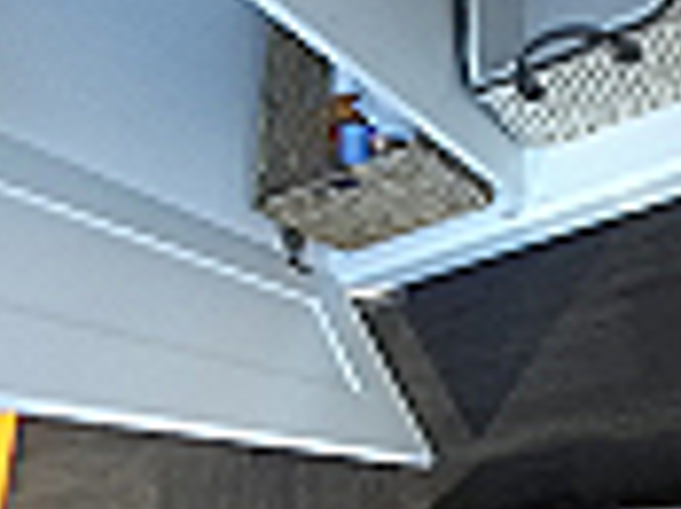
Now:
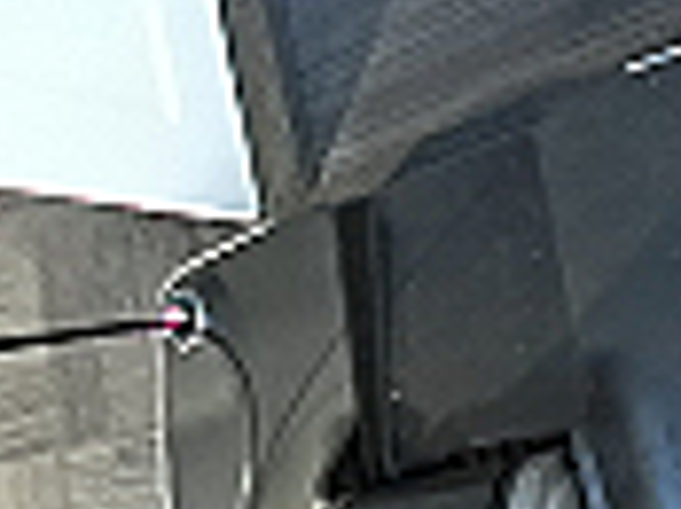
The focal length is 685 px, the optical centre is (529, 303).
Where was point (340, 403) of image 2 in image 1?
out of view
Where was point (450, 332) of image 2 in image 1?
out of view
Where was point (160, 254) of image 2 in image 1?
[261, 508]
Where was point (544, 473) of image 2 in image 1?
out of view
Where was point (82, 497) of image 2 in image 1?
out of view
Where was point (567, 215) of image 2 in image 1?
out of view
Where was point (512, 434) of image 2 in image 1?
out of view
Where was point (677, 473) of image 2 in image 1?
out of view
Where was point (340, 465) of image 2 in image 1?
out of view
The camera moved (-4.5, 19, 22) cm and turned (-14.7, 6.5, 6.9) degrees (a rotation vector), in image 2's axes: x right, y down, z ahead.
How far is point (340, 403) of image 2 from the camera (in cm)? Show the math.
Match in image 1: out of view, so can't triangulate
Estimated depth: about 54.8 cm
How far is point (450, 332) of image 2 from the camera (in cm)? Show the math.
Match in image 1: out of view, so can't triangulate
Estimated depth: about 54.9 cm
